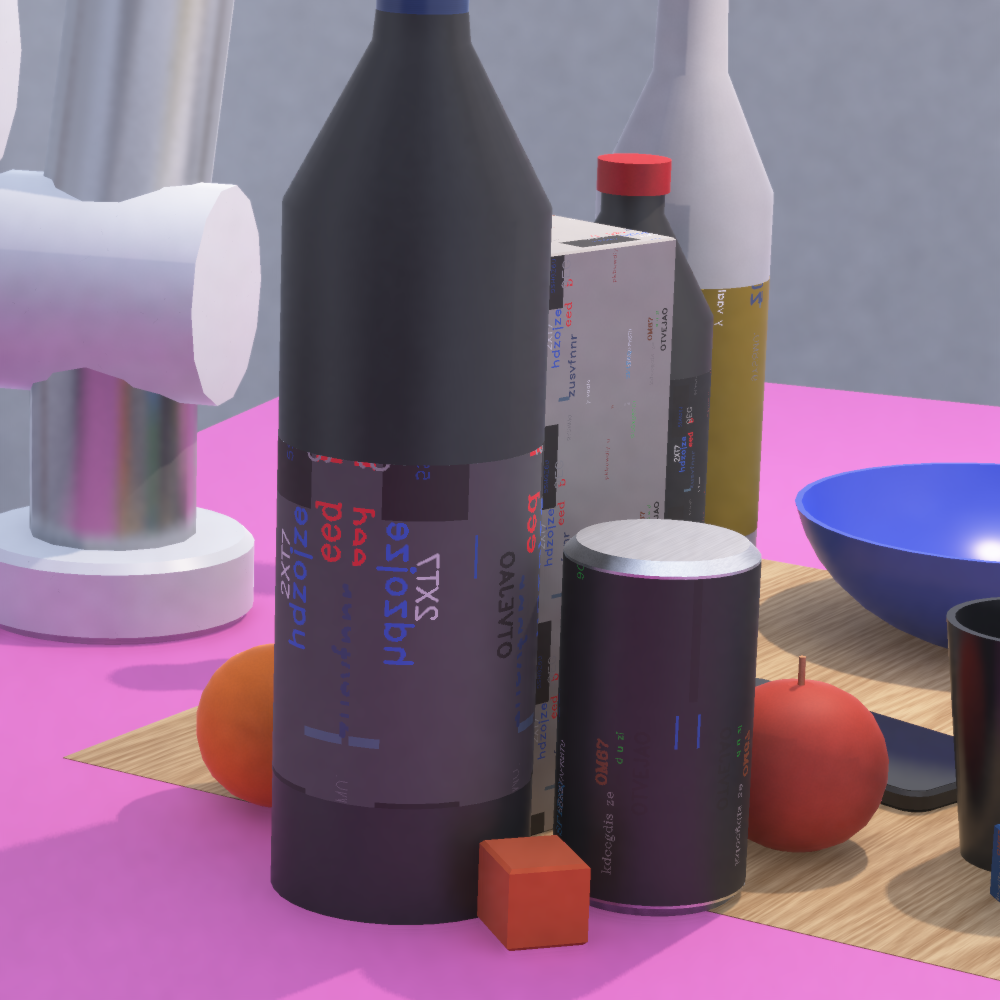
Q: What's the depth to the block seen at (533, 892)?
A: ~1145mm
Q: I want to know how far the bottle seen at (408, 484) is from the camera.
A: ~1133mm
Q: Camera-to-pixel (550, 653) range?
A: ~1248mm
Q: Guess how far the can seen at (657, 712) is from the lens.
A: ~1163mm
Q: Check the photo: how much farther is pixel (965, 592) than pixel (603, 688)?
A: ~290mm
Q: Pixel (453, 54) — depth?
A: ~1131mm
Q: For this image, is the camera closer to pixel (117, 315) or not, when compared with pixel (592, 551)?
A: No
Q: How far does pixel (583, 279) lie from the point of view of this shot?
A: ~1224mm
